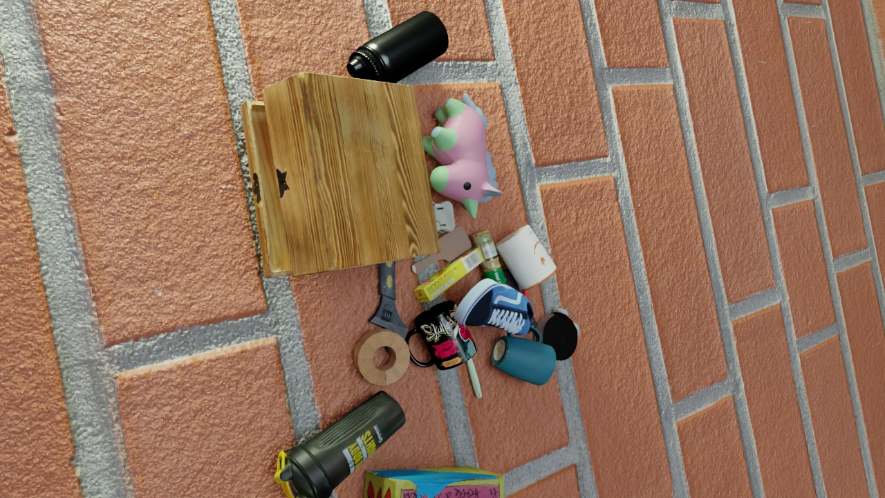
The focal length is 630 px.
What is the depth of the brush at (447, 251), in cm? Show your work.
Edges: (412, 271), (467, 235)
Physical size across the view ≈ 12.5 cm
Size in pixels = √((467 − 412)² + (271 − 235)²) = 66 px
Distance from the camera = focal length × physical size ÷ size in pixels = 630 × 12.5 ÷ 66 = 119.3 cm
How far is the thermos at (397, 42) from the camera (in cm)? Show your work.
Edges: (352, 77), (445, 27)
Physical size across the view ≈ 19.0 cm
Size in pixels = √((445 − 352)² + (77 − 27)²) = 106 px
Distance from the camera = focal length × physical size ÷ size in pixels = 630 × 19.0 ÷ 106 = 112.9 cm
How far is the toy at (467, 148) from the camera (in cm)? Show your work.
Edges: (448, 98), (474, 218)
Physical size across the view ≈ 23.2 cm
Size in pixels = √((474 − 448)² + (218 − 98)²) = 123 px
Distance from the camera = focal length × physical size ÷ size in pixels = 630 × 23.2 ÷ 123 = 118.8 cm
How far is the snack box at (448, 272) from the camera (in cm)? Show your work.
Edges: (417, 299), (481, 253)
Physical size across the view ≈ 14.7 cm
Size in pixels = √((481 − 417)² + (299 − 253)²) = 79 px
Distance from the camera = focal length × physical size ÷ size in pixels = 630 × 14.7 ÷ 79 = 117.2 cm
